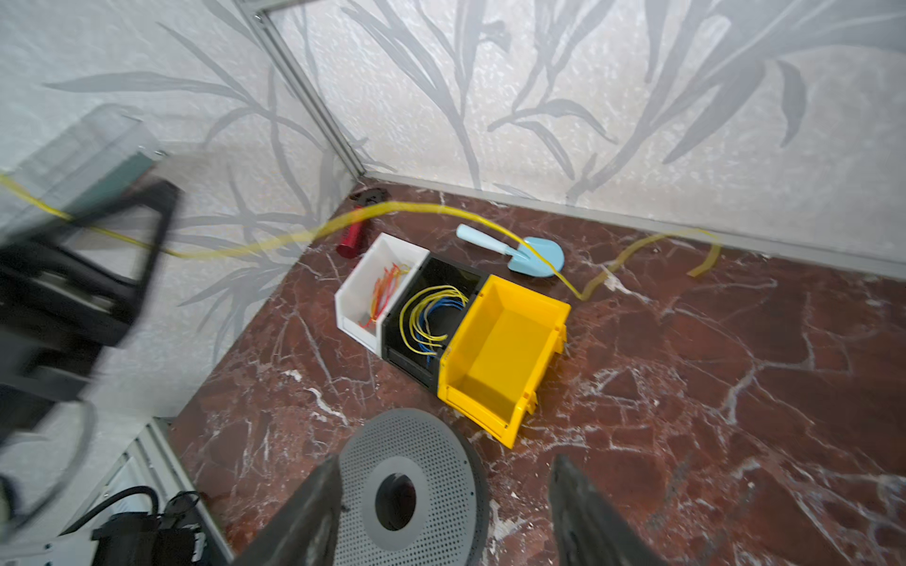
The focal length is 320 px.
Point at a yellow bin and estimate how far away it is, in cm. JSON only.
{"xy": [511, 333], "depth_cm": 49.8}
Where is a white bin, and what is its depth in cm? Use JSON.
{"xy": [391, 250], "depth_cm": 61.5}
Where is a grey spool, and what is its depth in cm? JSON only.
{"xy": [404, 456], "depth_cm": 40.0}
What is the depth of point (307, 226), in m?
0.858
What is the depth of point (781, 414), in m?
0.348
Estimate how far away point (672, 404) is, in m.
0.386
